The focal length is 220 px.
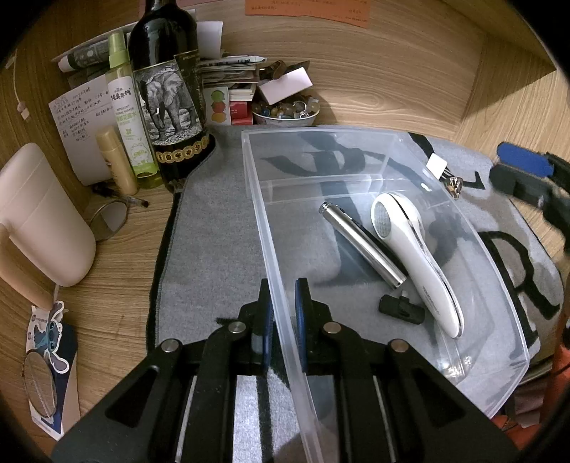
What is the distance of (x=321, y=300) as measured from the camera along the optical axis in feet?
0.546

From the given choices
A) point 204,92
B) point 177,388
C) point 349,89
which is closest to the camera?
point 177,388

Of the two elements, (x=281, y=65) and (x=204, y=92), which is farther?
(x=281, y=65)

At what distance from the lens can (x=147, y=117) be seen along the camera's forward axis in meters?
0.162

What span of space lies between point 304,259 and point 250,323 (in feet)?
0.364

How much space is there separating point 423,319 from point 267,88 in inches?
13.13

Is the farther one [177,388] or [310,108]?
[310,108]

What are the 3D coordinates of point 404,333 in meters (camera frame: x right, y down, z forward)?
(0.099, 0.086, 0.148)

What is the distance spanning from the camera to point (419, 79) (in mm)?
314

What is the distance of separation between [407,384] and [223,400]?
0.177 ft

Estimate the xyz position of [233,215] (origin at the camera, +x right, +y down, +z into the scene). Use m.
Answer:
(-0.052, -0.015, 0.214)

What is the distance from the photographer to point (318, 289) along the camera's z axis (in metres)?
0.172

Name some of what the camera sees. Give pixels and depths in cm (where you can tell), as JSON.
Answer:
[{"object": "silver metal tube", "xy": [362, 245], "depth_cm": 18.3}, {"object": "white charger plug", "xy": [438, 165], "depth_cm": 26.6}, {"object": "dark wine bottle", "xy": [167, 107], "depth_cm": 15.8}, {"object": "mat", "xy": [213, 231], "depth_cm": 20.1}, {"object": "round mirror", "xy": [107, 221]}, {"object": "clear plastic bin", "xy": [256, 200]}]

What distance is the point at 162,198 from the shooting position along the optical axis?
0.794 feet

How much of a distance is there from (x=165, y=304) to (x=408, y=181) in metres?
0.254

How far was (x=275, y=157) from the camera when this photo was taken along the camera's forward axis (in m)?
0.195

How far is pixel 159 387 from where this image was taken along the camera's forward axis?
0.045 m

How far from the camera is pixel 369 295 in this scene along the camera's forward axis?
17.0 centimetres
